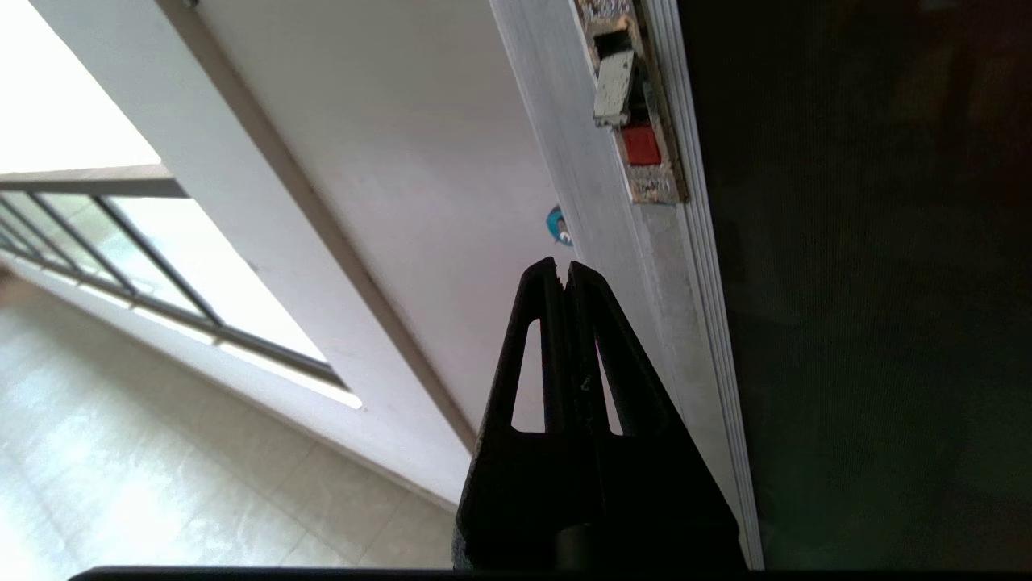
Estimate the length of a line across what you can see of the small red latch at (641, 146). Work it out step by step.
Actual span ≈ 1.6 cm
Opposite edges: (637, 125), (645, 165)
Span in the image = √((645 − 637)² + (165 − 125)²) = 41 px
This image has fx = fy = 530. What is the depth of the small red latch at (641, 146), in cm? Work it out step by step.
Depth = focal length × actual span / span in the image = 530 × 1.6 / 41 = 20.7 cm
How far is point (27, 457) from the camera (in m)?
3.008
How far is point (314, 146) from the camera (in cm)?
76.1
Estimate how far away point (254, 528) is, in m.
2.014
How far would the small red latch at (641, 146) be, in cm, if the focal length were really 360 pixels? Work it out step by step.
Depth = focal length × actual span / span in the image = 360 × 1.6 / 41 = 14.0 cm
